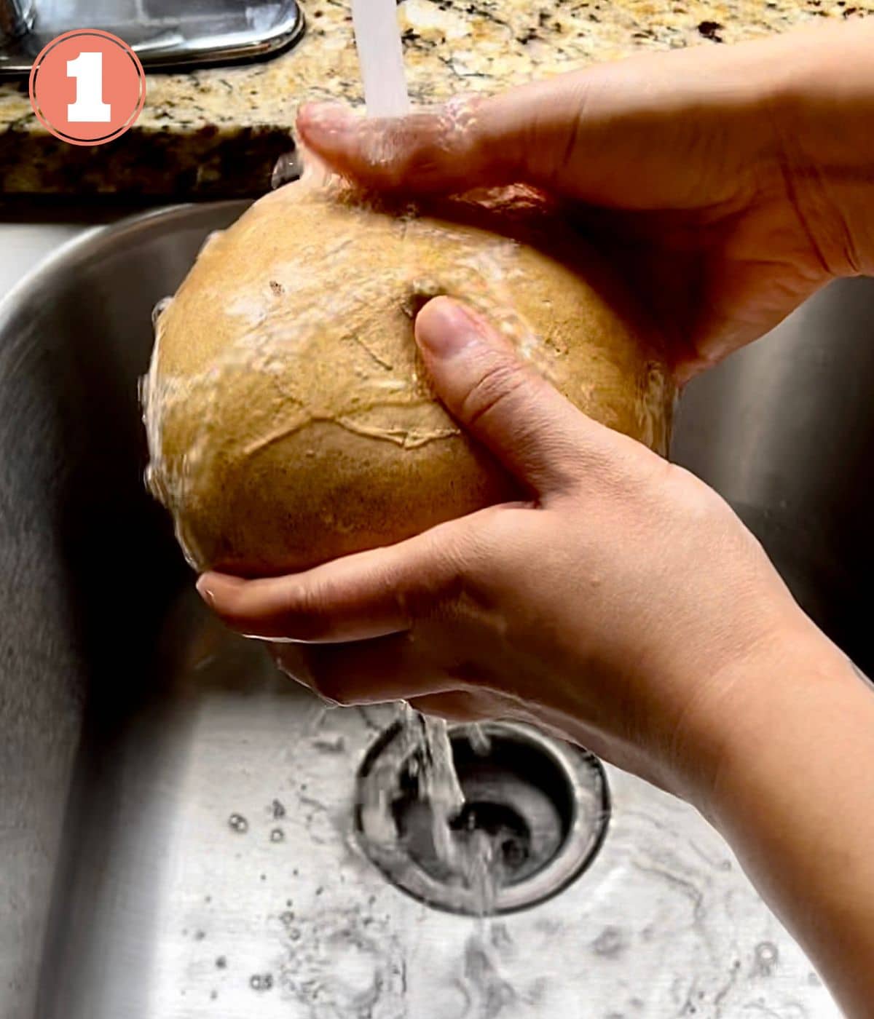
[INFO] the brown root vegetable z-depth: 484mm
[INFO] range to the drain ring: 732mm
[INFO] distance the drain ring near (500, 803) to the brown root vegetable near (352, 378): 304mm
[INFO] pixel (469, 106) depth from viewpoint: 517mm
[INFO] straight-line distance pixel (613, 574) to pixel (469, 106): 163mm
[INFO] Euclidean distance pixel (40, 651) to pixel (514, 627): 280mm
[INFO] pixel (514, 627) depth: 464mm
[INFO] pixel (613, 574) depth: 451mm
